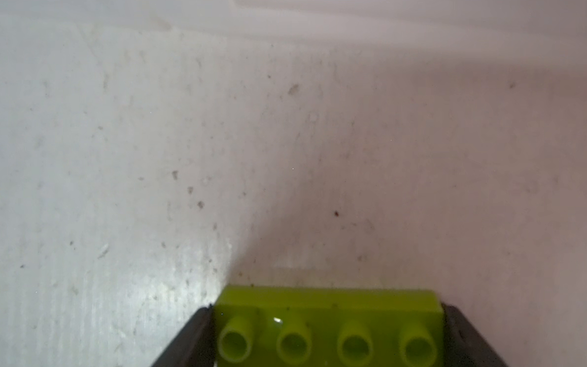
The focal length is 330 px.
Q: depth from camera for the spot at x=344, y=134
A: The z-distance from the camera to the spot at x=344, y=134 is 9.3 centimetres.
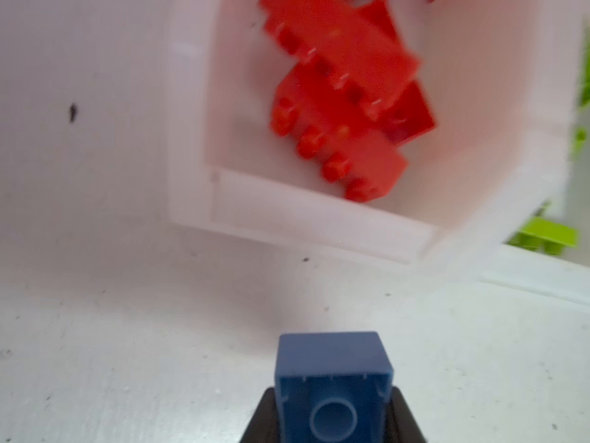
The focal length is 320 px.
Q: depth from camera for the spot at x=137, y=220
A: The z-distance from the camera to the spot at x=137, y=220 is 15.2 centimetres.
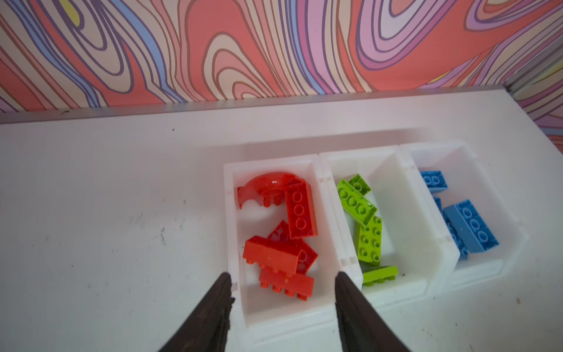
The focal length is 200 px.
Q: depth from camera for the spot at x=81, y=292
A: The z-distance from the camera to the spot at x=81, y=292 is 23.3 centimetres.
